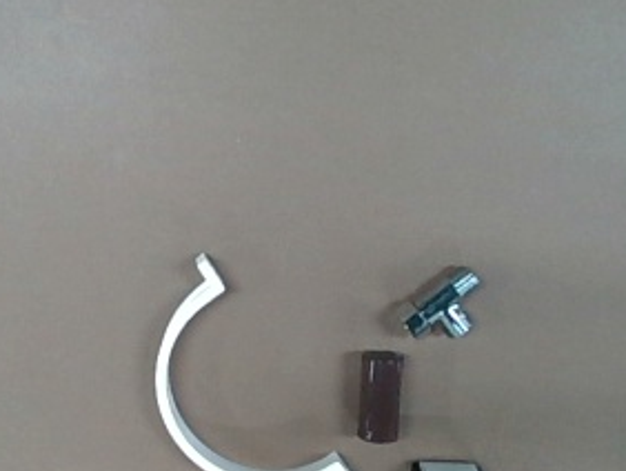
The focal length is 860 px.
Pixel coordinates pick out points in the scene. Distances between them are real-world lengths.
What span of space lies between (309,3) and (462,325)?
242 mm

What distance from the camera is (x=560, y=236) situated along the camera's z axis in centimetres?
62.7

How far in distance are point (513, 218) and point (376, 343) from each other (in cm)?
12.8

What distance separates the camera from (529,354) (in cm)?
63.4

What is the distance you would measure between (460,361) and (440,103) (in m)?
0.181

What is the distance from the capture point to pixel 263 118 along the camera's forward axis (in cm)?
60.1

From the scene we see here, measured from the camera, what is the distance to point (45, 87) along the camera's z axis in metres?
0.586

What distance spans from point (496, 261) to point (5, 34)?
374mm

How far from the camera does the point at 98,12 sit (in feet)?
1.914

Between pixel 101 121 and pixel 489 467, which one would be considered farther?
pixel 489 467

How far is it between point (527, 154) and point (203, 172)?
222 mm

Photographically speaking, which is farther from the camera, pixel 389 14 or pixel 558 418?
pixel 558 418

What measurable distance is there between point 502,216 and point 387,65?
0.430 ft

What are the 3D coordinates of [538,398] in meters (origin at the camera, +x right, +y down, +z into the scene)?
(0.160, 0.118, 0.639)

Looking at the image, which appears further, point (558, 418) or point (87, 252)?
point (558, 418)

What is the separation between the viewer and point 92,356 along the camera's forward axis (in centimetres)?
60.8

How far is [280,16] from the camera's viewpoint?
0.595m

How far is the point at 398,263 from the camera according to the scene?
0.619 m

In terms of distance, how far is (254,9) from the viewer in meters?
0.592

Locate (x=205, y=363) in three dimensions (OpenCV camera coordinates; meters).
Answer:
(-0.078, 0.093, 0.615)

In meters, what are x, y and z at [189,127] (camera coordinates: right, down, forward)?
(-0.086, -0.074, 0.597)
